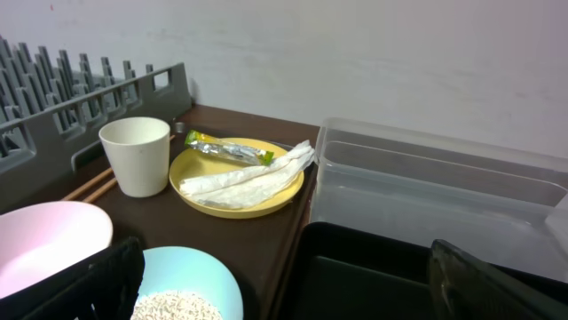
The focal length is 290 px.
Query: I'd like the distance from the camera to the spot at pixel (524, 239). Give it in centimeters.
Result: ~34.2 cm
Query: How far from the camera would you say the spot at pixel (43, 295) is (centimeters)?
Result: ~6.2 cm
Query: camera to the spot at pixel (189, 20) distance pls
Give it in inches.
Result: ~22.9 in
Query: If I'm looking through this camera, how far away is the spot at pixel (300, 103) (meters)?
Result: ~0.604 m
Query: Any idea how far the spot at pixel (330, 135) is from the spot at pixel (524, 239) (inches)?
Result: ~10.4 in
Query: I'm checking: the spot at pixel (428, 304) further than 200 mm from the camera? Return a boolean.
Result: True
